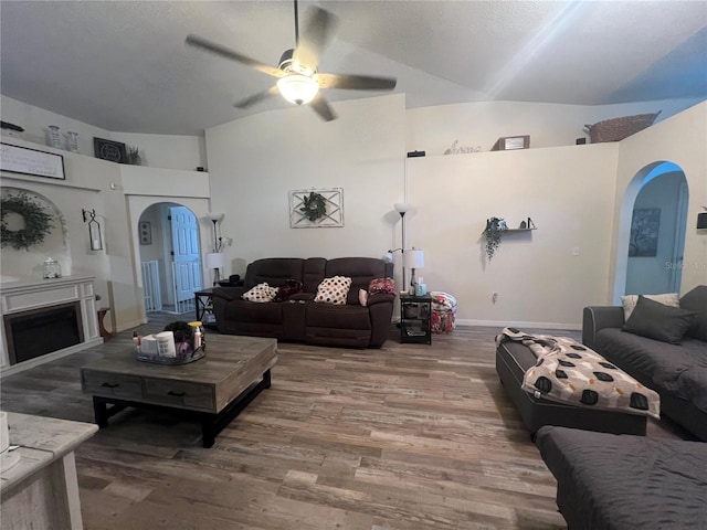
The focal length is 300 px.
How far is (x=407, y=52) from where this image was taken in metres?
3.28

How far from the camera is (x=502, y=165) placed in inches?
163

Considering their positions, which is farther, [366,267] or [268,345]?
[366,267]

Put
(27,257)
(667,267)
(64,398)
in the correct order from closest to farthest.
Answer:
(64,398)
(27,257)
(667,267)

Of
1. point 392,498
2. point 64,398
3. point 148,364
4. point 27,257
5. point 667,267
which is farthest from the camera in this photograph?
point 667,267

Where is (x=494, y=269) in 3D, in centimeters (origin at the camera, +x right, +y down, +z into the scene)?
(205, 7, 430)

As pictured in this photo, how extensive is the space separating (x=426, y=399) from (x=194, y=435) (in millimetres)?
1750

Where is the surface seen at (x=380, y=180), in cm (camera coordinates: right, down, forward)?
(41, -128, 449)

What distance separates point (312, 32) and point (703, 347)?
147 inches

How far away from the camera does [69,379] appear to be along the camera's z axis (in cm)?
291

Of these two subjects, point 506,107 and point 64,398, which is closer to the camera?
point 64,398

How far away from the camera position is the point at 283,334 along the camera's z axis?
3.75m

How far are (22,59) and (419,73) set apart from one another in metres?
4.28

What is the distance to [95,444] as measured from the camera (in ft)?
6.46

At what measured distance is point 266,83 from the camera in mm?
3830

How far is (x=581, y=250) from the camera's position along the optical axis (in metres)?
4.03

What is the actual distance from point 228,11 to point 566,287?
5083 millimetres

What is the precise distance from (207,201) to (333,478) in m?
4.86

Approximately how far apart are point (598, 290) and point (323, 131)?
4.55m

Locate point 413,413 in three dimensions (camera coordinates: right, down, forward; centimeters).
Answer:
(46, 113, 224)

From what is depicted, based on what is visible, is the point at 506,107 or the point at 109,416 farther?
the point at 506,107

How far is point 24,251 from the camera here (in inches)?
140

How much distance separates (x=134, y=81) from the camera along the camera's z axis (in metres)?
3.61
